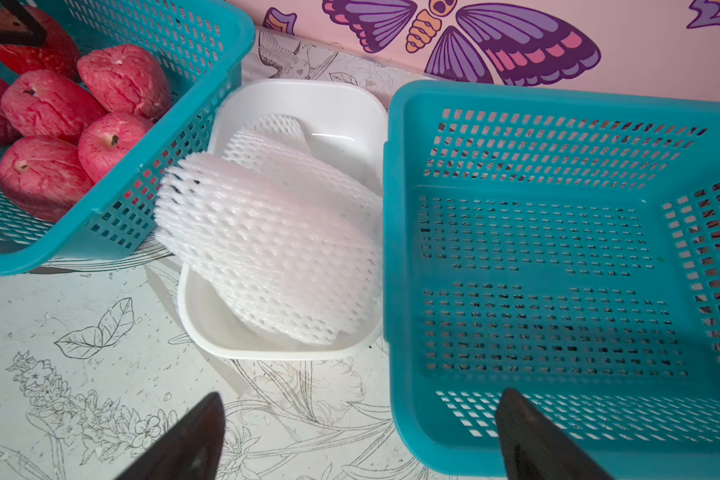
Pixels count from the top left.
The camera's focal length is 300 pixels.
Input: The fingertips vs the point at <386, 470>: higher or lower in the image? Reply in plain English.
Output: The fingertips are higher in the image.
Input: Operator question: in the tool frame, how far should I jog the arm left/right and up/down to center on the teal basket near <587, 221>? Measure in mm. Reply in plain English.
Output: To center the teal basket near <587, 221> on the tool axis, the gripper moves 251 millimetres to the right and 44 millimetres down.
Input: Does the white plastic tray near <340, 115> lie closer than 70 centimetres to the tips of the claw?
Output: Yes.
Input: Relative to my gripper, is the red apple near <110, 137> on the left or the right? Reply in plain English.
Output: To center on the red apple near <110, 137>, the arm must translate left.
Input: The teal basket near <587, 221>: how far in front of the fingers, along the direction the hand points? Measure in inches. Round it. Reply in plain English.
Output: The along-axis distance from the fingertips to the teal basket near <587, 221> works out to 10 inches.
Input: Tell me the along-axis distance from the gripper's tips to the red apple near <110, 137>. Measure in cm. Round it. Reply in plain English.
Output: The red apple near <110, 137> lies ahead of the gripper tips, along the gripper axis, by 20 centimetres.
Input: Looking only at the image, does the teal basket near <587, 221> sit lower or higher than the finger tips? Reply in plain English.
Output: In the image, the teal basket near <587, 221> appears higher than the finger tips.
